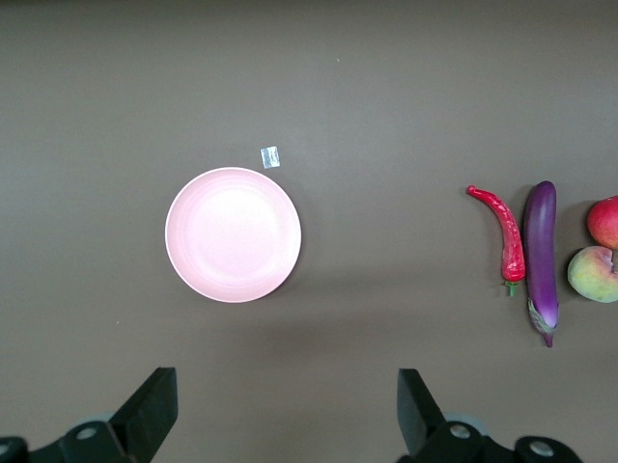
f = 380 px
From this vantage point, how far off is the surface at column 580, row 124, in centimetres? Just the number. -> 54.9
Let me know the depth of the surface at column 431, row 193. Report lengths in centimetres. Just the number. -> 56.0
Need depth of the surface at column 195, row 361 from the camera. Report lengths in centimetres. Just the number. -> 58.4
please estimate depth for the surface at column 439, row 151
Report lengths in centimetres. Just the number. -> 55.4
How much distance separates the camera from the surface at column 429, row 365, in centimetres? Just the number. -> 58.1
Find the distance between the surface at column 252, row 90 and the camera. Report lengths in centimetres. Just the number. -> 54.8
what depth is the surface at column 554, row 79 at
Report lengths in centimetres. Just the number. -> 54.4
